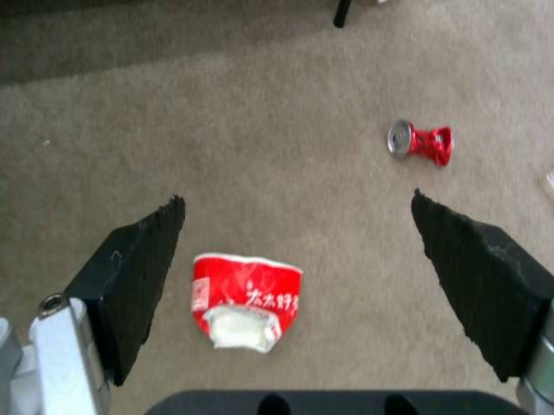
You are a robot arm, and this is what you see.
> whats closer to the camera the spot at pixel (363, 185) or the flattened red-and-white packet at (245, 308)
the flattened red-and-white packet at (245, 308)
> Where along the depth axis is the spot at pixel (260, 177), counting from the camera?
about 47.6 centimetres
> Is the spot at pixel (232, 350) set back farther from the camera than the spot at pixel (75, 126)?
no
